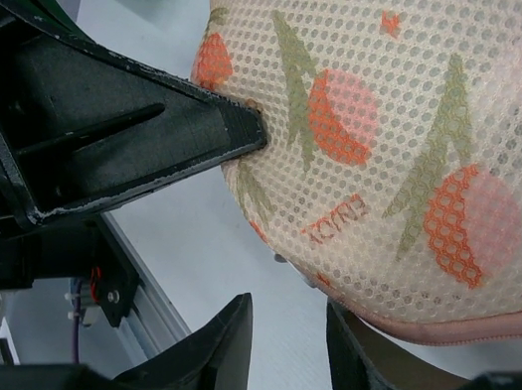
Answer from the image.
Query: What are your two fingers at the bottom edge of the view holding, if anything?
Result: They aren't holding anything; the gap between them is empty.
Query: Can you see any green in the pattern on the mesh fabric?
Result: Yes, there are green leaf-like shapes on the fabric.
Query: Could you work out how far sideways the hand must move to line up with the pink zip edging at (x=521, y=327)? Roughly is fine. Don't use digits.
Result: right: six centimetres
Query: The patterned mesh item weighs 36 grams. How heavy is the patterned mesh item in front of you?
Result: 36 grams
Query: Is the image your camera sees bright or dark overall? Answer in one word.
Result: Bright
